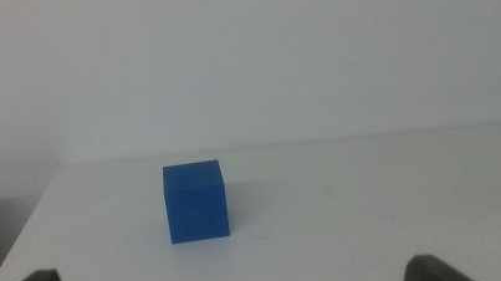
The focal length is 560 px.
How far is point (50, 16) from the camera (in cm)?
59.7
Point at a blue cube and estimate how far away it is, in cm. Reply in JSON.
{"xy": [195, 197], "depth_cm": 46.8}
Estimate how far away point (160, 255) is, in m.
0.477
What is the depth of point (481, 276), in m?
0.406
